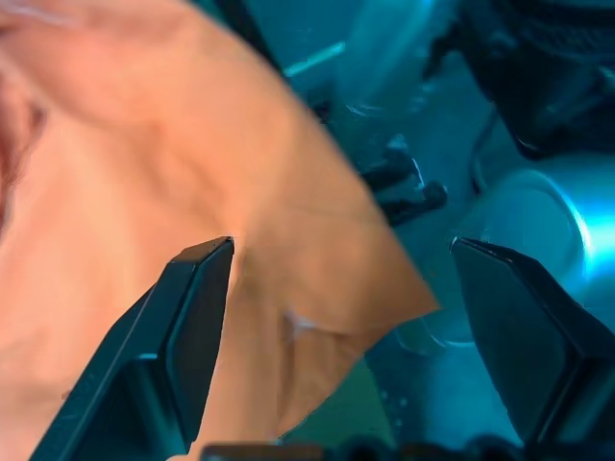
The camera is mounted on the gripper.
**How far is the hanging hem located at (317, 289) located from point (414, 155) (inches)? Roughly is fine.**
29

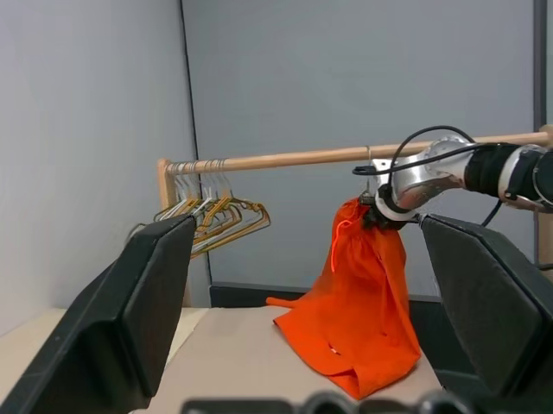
**How far is point (289, 370) located from the shorts located at (363, 320) (inches)? Roughly is fine.**
6

